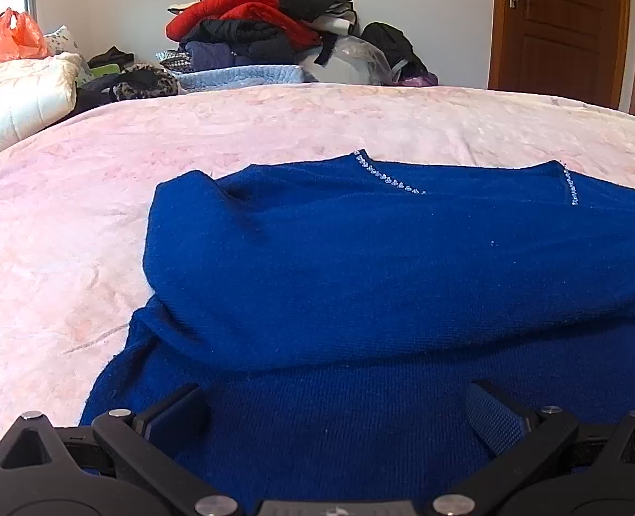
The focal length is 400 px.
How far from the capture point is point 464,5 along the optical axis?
189.6 cm

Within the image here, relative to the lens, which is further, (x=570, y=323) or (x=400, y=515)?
(x=570, y=323)

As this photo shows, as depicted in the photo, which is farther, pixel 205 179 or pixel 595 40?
pixel 595 40

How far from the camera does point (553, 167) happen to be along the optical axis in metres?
0.32

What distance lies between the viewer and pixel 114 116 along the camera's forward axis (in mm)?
577

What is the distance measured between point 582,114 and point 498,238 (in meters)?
0.55

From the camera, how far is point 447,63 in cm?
211.1

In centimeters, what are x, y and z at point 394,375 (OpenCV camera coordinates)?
(2.9, 4.5, 14.7)

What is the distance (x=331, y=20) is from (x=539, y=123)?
63.54 inches

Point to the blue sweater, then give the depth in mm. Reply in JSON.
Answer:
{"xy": [394, 265], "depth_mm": 192}

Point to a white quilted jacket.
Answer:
(11, 104)

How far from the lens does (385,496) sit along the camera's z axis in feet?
0.35

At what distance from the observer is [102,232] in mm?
263

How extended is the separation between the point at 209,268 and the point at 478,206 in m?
0.17

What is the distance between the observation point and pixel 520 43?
6.271ft

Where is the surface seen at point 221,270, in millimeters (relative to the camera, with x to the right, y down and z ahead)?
(-46, 6, 188)

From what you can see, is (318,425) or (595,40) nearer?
(318,425)

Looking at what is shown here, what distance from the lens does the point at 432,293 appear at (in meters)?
0.18

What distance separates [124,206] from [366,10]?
2277 millimetres
